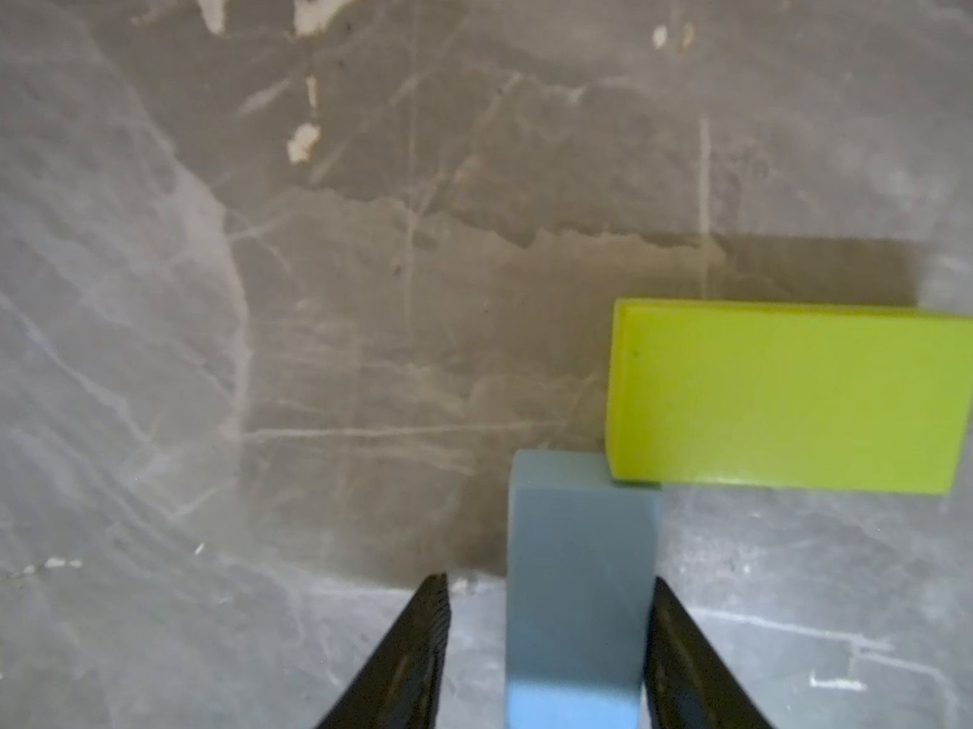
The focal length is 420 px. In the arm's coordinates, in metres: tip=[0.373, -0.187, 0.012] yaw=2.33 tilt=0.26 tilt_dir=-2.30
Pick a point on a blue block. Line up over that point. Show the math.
Blue block: at (584, 522)
Going straight down, the gripper lands at: (535, 601)
Gap right in the picture ≈ 0.010 m
Gap up in the picture ≈ 0.025 m
Picture right, in the arm's axes = (cos(yaw), sin(yaw)) = (cos(2.33), sin(2.33)) = (-0.688, 0.725)
Picture up, in the arm's axes = (-sin(yaw), cos(yaw)) = (-0.725, -0.688)
Move = gap right * picture right + gap up * picture up = 0.010 * (-0.688, 0.725) + 0.025 * (-0.725, -0.688) = (-0.025, -0.010) m
Goal = tip + move = (0.373, -0.187) + (-0.025, -0.010) = (0.348, -0.197) m
Distance to move = sqrt((-0.025)^2 + (-0.010)^2) = 0.027 m
Lined up already (within 0.02 m)? 0.027 >= 0.02, so no
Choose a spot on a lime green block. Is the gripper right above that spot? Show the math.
Lime green block: at (822, 397)
Going straight down, the gripper lands at: (535, 601)
Gap right in the picture ≈ 0.050 m
Gap up in the picture ≈ 0.048 m
Picture right, in the arm's axes = (cos(yaw), sin(yaw)) = (cos(2.33), sin(2.33)) = (-0.688, 0.725)
Picture up, in the arm's axes = (-sin(yaw), cos(yaw)) = (-0.725, -0.688)
Move = gap right * picture right + gap up * picture up = 0.050 * (-0.688, 0.725) + 0.048 * (-0.725, -0.688) = (-0.069, 0.003) m
Goal = tip + move = (0.373, -0.187) + (-0.069, 0.003) = (0.304, -0.184) m
Distance to move = sqrt((-0.069)^2 + 0.003^2) = 0.069 m
Lined up (within 0.02 m)? 0.069 >= 0.02, so no
